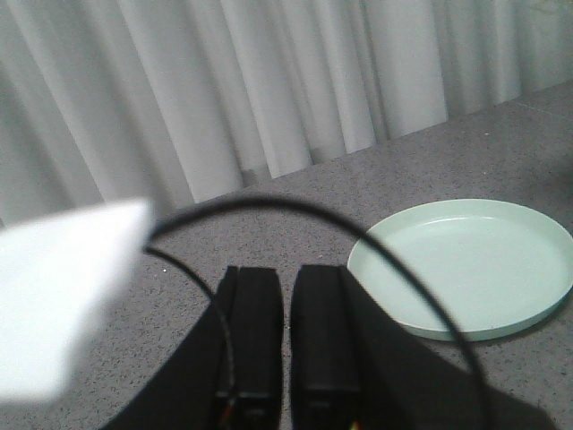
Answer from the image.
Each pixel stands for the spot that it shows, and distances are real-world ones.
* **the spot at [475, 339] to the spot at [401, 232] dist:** 15.7 centimeters
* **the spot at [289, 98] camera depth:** 69.4 centimeters
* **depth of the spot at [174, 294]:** 48.9 centimeters
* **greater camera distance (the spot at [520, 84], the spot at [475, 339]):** The spot at [520, 84]
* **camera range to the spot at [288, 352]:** 34.7 centimeters
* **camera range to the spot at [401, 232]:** 45.5 centimeters
